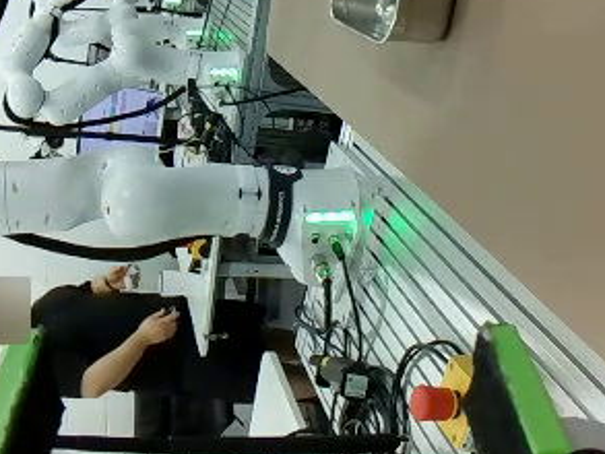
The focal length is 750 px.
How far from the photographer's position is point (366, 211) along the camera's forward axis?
1.129 m

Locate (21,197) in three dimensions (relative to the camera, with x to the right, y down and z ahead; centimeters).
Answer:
(-38.2, -3.6, 97.1)

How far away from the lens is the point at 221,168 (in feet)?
3.655

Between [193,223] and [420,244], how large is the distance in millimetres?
328

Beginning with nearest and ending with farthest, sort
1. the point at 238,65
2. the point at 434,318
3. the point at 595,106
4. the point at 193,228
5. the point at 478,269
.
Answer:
the point at 595,106
the point at 478,269
the point at 434,318
the point at 193,228
the point at 238,65

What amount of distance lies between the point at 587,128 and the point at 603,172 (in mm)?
32

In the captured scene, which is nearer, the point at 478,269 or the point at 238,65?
the point at 478,269

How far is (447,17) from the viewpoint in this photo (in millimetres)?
608

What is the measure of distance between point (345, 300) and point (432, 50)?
0.589 meters

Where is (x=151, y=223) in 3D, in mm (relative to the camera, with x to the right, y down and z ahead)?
(-210, -3, 1030)

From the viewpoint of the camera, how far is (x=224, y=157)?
229.8 centimetres

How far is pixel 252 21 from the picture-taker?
7.110ft

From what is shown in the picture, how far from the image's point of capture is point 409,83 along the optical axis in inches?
27.03

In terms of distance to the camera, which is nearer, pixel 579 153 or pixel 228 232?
pixel 579 153

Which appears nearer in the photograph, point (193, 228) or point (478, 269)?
point (478, 269)

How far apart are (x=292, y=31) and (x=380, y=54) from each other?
35.5cm

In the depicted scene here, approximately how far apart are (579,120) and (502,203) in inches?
3.92

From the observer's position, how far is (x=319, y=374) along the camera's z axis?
4.009 feet

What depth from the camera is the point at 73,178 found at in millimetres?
1007

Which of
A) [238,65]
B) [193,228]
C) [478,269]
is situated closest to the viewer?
[478,269]

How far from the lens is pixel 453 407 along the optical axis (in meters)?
0.727

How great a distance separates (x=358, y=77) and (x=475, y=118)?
271 millimetres

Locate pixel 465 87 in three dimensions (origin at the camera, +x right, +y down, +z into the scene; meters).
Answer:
(0.132, -0.111, 0.587)
